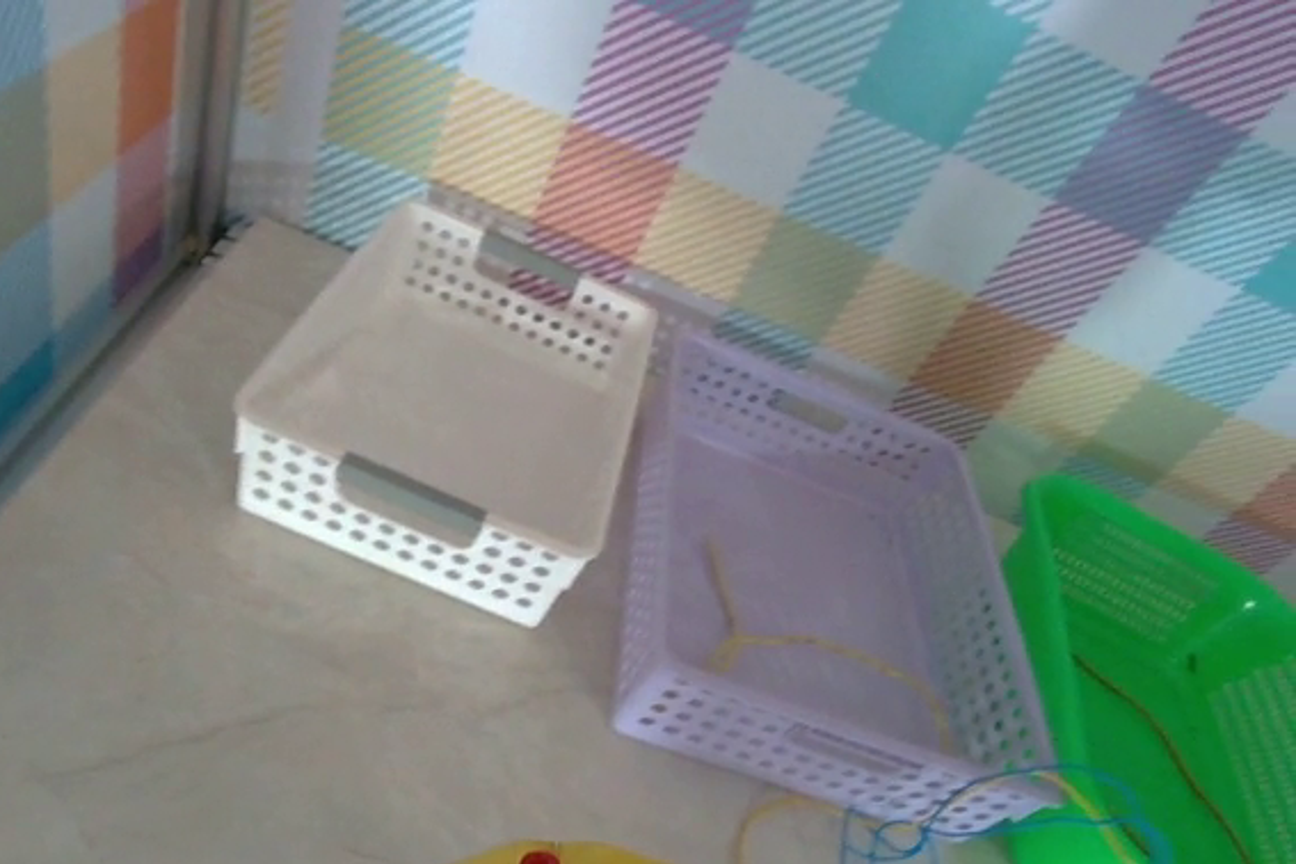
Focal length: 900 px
(1) I'm wondering whether the white basket at (435, 424) is less wide than 30 centimeters. (Y/N)
Solution: Y
(2) Compare the depth of the white basket at (435, 424) and the purple basket at (835, 513); which is closer to the camera?
Solution: white basket
(3) Width of the purple basket at (835, 513) greater than 10 centimeters? (Y/N)
Solution: Y
(4) camera to the green basket at (1116, 593) distance pls
I need it in centimetres.
Solution: 74.8
